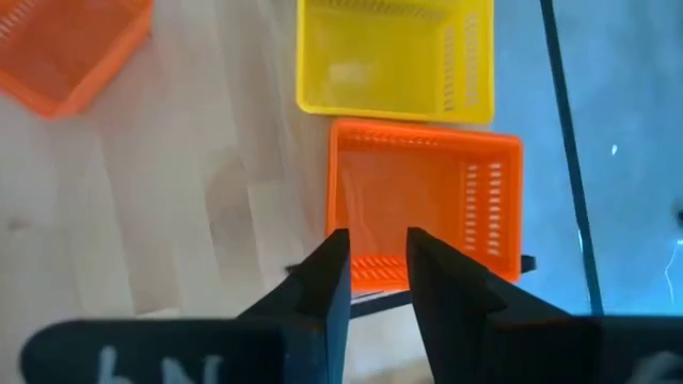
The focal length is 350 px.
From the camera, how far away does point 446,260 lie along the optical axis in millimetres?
81

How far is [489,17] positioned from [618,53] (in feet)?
6.20

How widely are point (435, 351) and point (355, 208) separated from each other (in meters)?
0.23

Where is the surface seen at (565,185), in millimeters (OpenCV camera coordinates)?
(1012, -34, 1531)

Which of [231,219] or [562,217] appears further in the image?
[562,217]

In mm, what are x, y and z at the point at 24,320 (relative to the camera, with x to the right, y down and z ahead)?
(-320, 130, 347)

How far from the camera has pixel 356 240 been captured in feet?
1.01

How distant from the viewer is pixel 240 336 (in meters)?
0.03

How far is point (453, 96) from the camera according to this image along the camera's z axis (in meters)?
0.30

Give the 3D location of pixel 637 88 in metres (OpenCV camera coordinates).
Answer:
(1.454, -0.509, 1.660)

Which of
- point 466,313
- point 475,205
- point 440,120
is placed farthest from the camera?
point 475,205

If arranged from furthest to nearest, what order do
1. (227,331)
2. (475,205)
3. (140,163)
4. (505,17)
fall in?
(505,17) → (140,163) → (475,205) → (227,331)

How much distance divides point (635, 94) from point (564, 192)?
657 millimetres

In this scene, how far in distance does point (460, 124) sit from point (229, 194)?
10.38 inches

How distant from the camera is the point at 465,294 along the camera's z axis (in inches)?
2.58

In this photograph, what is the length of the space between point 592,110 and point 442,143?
1.73 metres

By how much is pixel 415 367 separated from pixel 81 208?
0.46 m

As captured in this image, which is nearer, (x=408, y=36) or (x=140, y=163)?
(x=408, y=36)

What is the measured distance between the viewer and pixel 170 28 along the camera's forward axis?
0.39 meters

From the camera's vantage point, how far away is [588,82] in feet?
5.15

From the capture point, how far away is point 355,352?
450 mm

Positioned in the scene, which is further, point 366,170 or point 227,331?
point 366,170

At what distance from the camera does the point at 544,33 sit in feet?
4.90
